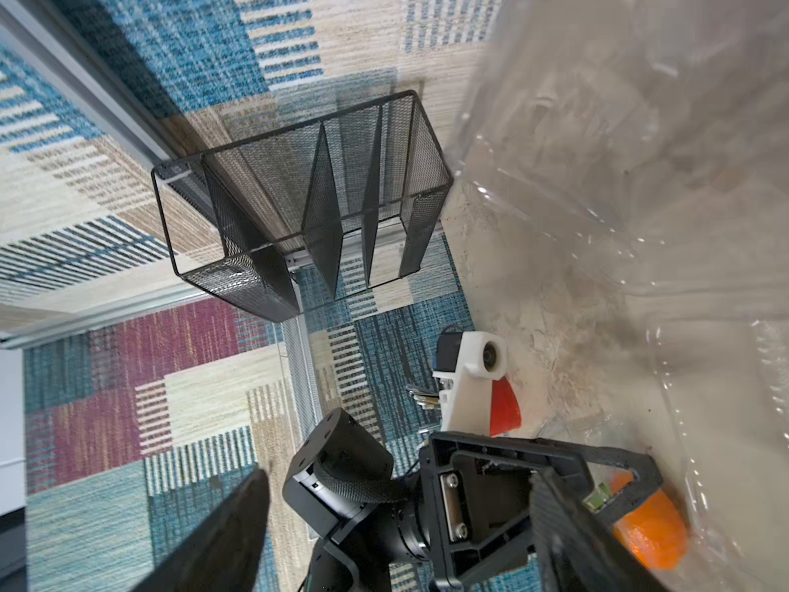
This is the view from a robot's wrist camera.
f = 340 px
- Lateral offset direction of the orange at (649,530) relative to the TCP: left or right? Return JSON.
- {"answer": "right"}
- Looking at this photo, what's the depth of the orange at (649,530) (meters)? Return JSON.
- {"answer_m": 0.270}
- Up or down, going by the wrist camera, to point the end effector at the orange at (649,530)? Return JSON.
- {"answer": "down"}
